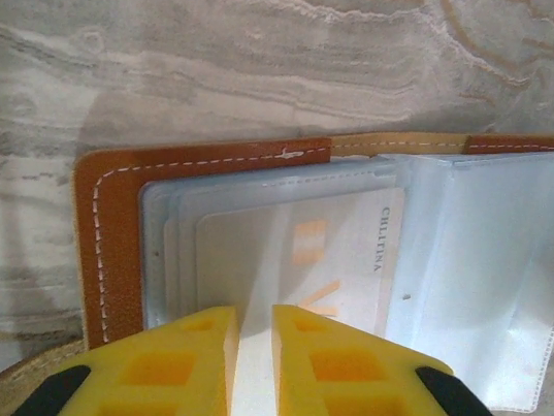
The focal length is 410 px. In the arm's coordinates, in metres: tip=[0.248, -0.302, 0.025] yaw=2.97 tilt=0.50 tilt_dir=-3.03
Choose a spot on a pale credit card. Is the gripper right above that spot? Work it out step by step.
Pale credit card: pixel (289, 256)
Where the gripper would land: (248, 322)
Error right in the picture ~ 0.011 m
Error up in the picture ~ 0.015 m
Picture right, in the arm's axes = (cos(yaw), sin(yaw)) = (cos(2.97), sin(2.97)) = (-0.985, 0.171)
Picture up, in the arm's axes = (-sin(yaw), cos(yaw)) = (-0.171, -0.985)
Move = error right * picture right + error up * picture up = 0.011 * (-0.985, 0.171) + 0.015 * (-0.171, -0.985) = (-0.013, -0.013) m
New position = tip + move = (0.248, -0.302) + (-0.013, -0.013) = (0.235, -0.315) m
Length of the move = sqrt((-0.013)**2 + (-0.013)**2) = 0.018 m
Lined up (within 0.02 m)? 0.018 < 0.02, so yes
